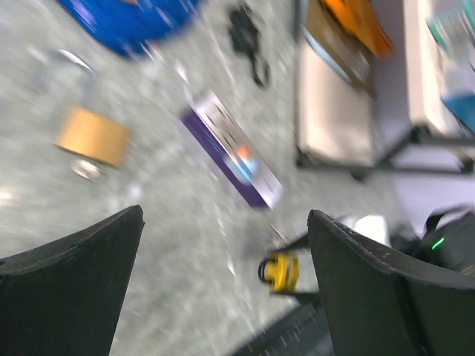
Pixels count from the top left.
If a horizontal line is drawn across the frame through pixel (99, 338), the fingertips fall above it.
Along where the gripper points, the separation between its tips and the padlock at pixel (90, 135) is 163 millimetres.
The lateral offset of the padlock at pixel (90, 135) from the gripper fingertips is 162 millimetres left.
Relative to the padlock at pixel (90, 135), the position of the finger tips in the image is lower.
